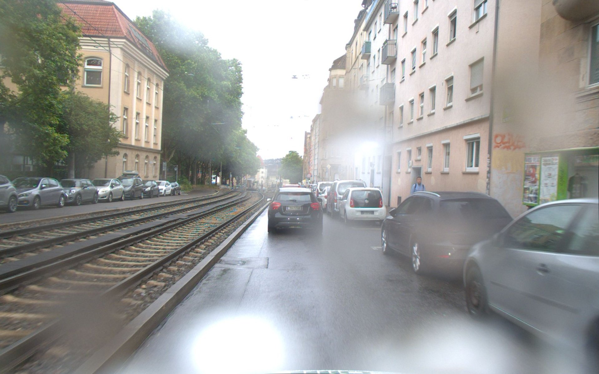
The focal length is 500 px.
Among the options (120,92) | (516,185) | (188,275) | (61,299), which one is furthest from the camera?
(120,92)

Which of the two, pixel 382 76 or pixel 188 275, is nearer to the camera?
pixel 188 275

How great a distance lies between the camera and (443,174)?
74.2ft

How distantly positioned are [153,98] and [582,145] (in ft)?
175

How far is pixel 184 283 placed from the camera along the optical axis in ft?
23.1

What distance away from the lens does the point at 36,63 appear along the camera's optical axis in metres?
24.9

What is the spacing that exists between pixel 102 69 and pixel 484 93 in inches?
1543

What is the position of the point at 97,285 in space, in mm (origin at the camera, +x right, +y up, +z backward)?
(-3161, -1484, -7693)

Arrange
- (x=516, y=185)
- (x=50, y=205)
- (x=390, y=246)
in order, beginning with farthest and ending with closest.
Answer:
(x=50, y=205), (x=516, y=185), (x=390, y=246)

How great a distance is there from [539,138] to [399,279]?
26.0 ft

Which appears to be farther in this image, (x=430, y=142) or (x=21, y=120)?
(x=21, y=120)

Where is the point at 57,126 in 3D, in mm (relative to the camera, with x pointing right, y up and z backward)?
(-16577, 3679, -33850)

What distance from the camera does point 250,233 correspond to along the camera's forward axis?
15.3m

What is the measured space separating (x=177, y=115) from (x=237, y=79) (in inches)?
407

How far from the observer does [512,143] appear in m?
17.2

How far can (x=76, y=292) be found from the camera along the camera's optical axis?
704cm

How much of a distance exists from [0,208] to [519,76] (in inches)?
787

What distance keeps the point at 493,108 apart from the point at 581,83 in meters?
5.07

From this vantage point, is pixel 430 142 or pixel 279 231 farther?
pixel 430 142

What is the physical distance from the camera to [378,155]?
129ft

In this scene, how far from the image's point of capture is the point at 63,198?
25572mm

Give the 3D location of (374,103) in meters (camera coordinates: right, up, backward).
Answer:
(5.85, 6.40, -41.98)

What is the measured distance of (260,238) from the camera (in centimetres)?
1442
